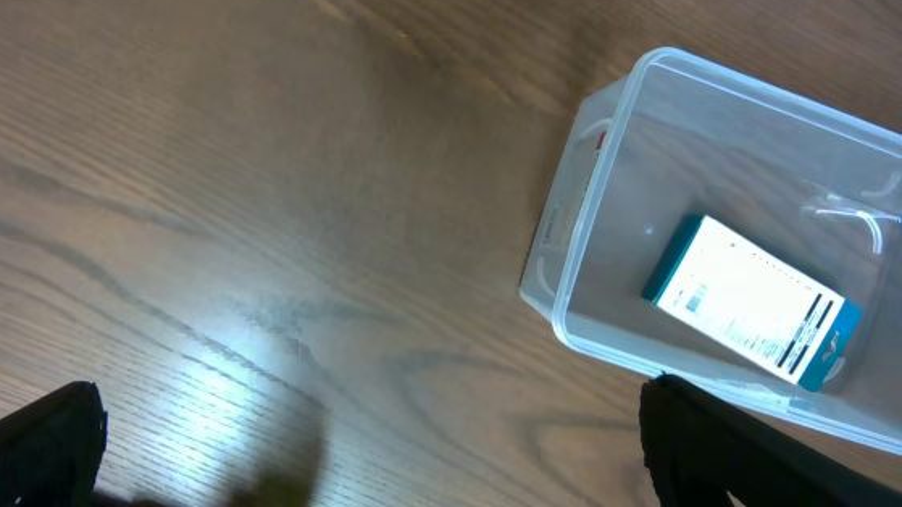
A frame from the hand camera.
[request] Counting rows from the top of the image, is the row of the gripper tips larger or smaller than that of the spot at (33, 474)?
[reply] Smaller.
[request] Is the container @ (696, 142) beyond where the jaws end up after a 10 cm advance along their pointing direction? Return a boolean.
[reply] True
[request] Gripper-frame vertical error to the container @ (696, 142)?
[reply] Down: 5.4 cm.
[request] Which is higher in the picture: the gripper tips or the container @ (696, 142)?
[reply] The container @ (696, 142).
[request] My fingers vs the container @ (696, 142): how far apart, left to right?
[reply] Right: 24.0 cm.
